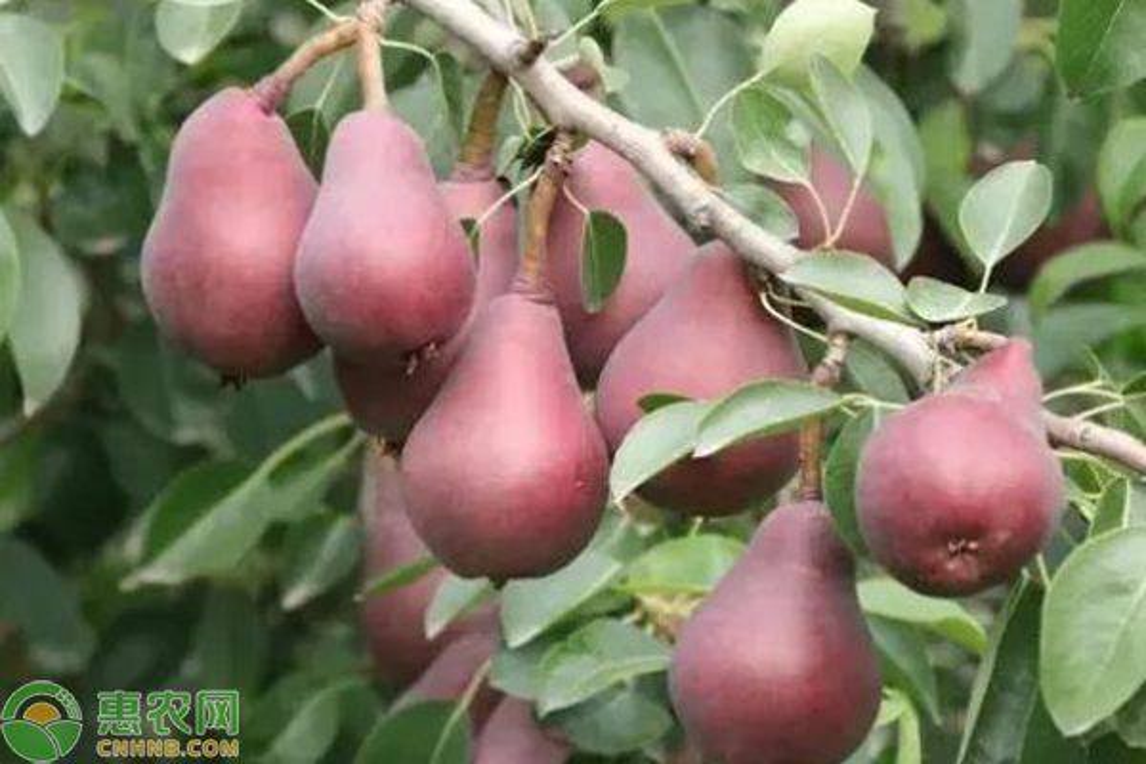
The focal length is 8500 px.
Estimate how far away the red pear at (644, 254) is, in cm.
275.0
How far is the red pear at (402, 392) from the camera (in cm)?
270.7
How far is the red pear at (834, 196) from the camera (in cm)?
298.8
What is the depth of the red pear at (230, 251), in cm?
268.8
